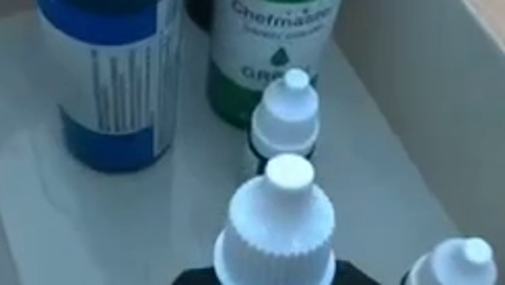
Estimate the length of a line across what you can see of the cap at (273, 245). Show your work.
True size ≈ 1.6 cm
Endpoints: (215, 245), (330, 245)
Size in the image = 330 − 215 = 115 px
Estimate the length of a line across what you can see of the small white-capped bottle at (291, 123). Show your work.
True size ≈ 1.7 cm
Endpoints: (250, 123), (318, 123)
Size in the image = 318 − 250 = 68 px
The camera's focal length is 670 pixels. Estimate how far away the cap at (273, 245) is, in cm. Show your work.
Distance from the camera = focal length × true size ÷ size in the image = 670 × 1.6 ÷ 115 = 9.3 cm
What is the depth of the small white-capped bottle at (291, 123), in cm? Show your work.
Distance from the camera = focal length × true size ÷ size in the image = 670 × 1.7 ÷ 68 = 16.8 cm
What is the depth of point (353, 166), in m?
0.208
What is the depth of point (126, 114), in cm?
17.9
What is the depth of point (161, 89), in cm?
17.9
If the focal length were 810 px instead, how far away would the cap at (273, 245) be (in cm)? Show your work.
Distance from the camera = focal length × true size ÷ size in the image = 810 × 1.6 ÷ 115 = 11.3 cm
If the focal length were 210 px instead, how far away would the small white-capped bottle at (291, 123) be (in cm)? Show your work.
Distance from the camera = focal length × true size ÷ size in the image = 210 × 1.7 ÷ 68 = 5.2 cm
